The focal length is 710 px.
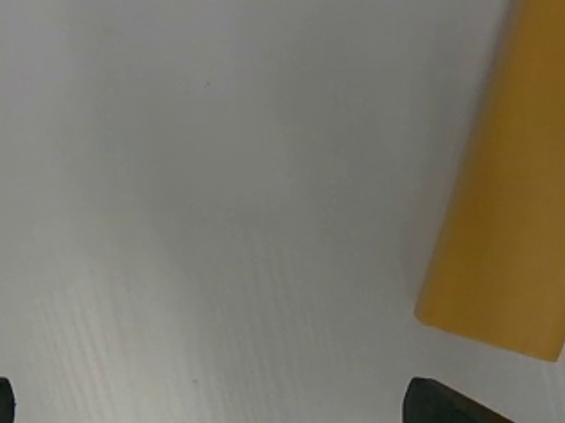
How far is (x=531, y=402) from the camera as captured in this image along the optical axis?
0.908ft

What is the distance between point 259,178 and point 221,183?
1.5 cm

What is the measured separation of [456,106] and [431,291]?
69mm

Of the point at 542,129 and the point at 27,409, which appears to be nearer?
the point at 542,129

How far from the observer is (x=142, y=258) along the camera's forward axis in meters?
0.286

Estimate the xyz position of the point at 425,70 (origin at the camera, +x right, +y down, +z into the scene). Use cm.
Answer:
(5.2, -5.1, 27.6)

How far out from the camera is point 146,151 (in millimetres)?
284

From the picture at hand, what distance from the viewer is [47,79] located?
28.6 centimetres

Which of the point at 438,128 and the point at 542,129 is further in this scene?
the point at 438,128

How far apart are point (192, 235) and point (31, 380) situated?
0.097m

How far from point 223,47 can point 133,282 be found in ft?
0.327

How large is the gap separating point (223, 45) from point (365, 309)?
11.6 cm

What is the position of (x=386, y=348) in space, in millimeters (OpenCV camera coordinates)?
(41, 55, 280)

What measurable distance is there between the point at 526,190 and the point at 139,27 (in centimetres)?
15.7

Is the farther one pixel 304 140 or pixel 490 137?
pixel 304 140

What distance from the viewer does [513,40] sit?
25.9 centimetres

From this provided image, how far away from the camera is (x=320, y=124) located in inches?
10.99

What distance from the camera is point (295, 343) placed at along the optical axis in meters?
0.283

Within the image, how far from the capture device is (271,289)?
0.927 feet

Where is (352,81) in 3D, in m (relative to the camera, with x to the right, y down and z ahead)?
(0.026, -0.048, 0.278)

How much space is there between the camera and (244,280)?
0.929 ft
